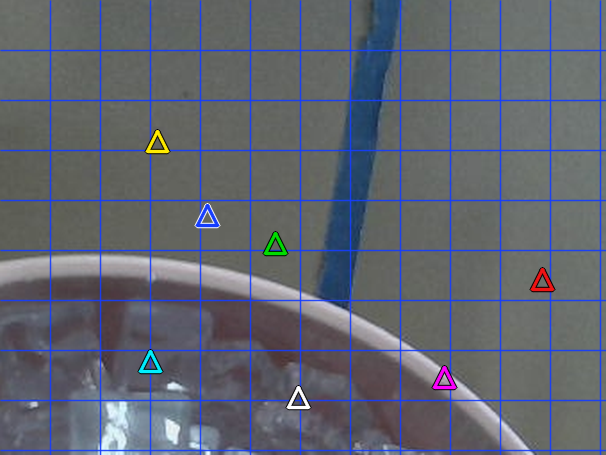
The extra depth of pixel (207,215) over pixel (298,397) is 0.049 m.
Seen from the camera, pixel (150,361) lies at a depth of 0.177 m.
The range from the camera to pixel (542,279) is 0.255 m.
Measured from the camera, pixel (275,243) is 0.240 m away.
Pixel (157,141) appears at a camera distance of 0.233 m.
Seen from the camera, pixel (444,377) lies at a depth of 0.145 m.
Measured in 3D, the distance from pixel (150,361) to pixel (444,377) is 0.066 m.
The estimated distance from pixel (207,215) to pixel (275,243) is 0.021 m.
